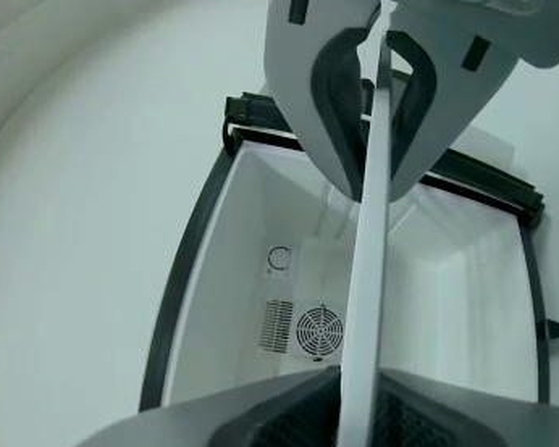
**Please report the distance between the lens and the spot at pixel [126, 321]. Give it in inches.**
20.7 inches

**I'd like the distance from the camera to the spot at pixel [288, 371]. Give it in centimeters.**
36.8 centimeters

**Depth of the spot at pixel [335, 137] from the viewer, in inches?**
3.9 inches

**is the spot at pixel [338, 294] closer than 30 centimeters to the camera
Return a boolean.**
false

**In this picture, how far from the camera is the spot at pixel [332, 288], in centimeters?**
43.3 centimeters

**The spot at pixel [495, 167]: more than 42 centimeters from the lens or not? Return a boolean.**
false

